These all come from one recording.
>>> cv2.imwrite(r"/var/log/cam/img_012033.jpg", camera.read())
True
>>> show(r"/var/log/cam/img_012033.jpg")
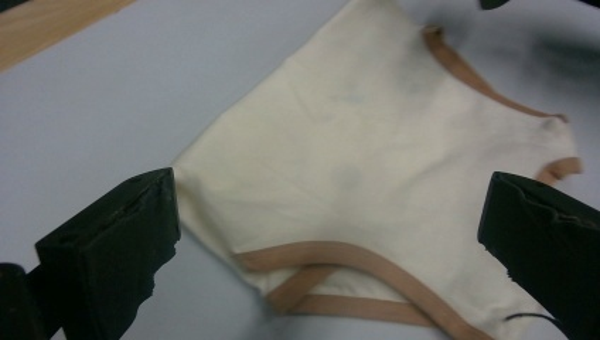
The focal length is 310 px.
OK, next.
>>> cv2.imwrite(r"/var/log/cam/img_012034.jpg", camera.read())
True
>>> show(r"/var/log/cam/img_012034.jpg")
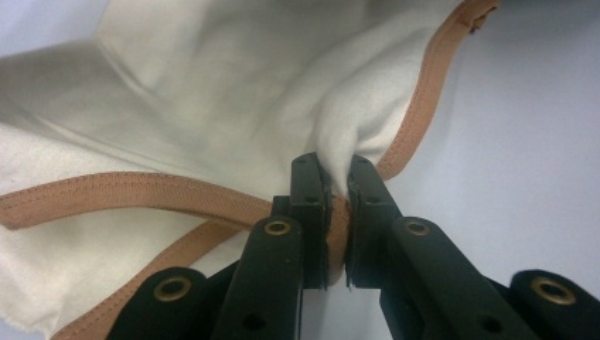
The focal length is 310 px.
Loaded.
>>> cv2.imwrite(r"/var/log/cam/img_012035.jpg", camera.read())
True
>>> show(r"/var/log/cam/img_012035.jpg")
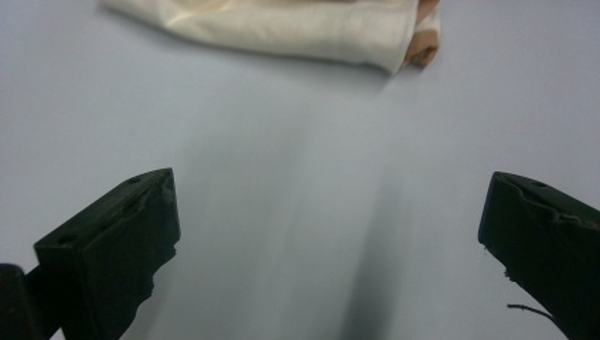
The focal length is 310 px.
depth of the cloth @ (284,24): 0.198 metres.
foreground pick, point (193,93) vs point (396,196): Point (396,196).
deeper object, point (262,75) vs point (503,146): Point (262,75).
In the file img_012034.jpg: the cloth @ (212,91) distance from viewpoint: 0.164 metres.
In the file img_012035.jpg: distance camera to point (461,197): 0.151 metres.
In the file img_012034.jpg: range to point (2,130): 0.124 metres.
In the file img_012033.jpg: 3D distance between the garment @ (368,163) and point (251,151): 0.082 metres.
